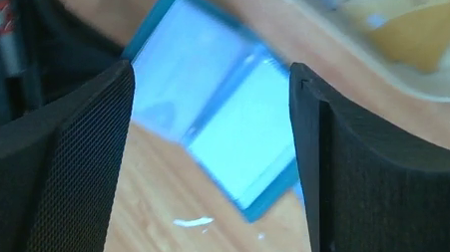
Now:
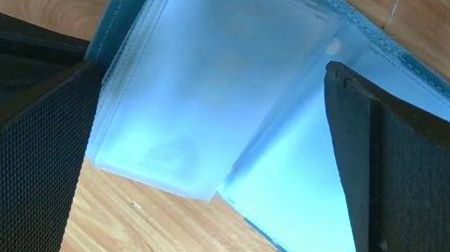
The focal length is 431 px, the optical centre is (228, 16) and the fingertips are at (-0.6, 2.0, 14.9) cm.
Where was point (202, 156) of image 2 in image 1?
[177, 114]
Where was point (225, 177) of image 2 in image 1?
[188, 129]
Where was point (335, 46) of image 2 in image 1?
[251, 57]
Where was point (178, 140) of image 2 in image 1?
[165, 103]
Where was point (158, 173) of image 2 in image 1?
[152, 123]
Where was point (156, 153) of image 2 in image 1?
[152, 110]
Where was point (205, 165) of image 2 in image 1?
[178, 120]
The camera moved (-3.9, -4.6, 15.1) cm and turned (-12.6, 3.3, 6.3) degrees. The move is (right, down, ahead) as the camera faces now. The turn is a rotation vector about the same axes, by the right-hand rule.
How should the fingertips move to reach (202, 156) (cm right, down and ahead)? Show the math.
Match in image 1: (177, 114)
Lens distortion: small
Corrected for the turn = (177, 114) rotated by (12.6, -3.3, -6.3) degrees = (159, 24)
Disparity in y = 24 − 156 = -132 px
Pixels from centre = 24 − 16 = 8 px
Depth = (focal length × move down − pixels from centre × move ahead) / disparity = (431 × (-4.6) − 8 × 15.1) / (-132) = (-1982.6 − 120.8) / (-132) = -2103.4 / (-132) = 15.9 cm
Right of the camera = (x − centre x) × depth / focal length = (202 − 228) × 15.9 / 431 = -1.0 cm
Down from the camera = (y − centre y) × depth / focal length = (156 − 16) × 15.9 / 431 = 5.2 cm
Offset = (right, down, depth) − fingertips = (-1.0, 5.2, 15.9) − (-0.6, 2.0, 14.9) = (-0.4, 3.2, 1.0) cm
Between the fingers? no
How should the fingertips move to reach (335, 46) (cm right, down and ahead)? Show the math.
Match in image 1: (251, 57)
Lens distortion: small
Corrected for the turn = (251, 57) rotated by (12.6, -3.3, -6.3) degrees = (225, -39)
Disparity in x = 225 − 335 = -110 px
Pixels from centre = 225 − 228 = -3 px
Depth = (focal length × move right − pixels from centre × move ahead) / disparity = (431 × (-3.9) − (-3) × 15.1) / (-110) = (-1680.9 − (-45.3)) / (-110) = -1635.6 / (-110) = 14.9 cm
Right of the camera = (x − centre x) × depth / focal length = (335 − 228) × 14.9 / 431 = 3.7 cm
Down from the camera = (y − centre y) × depth / focal length = (46 − 16) × 14.9 / 431 = 1.0 cm
Offset = (right, down, depth) − fingertips = (3.7, 1.0, 14.9) − (-0.6, 2.0, 14.9) = (4.3, -1.0, 0.0) cm
Between the fingers? maybe
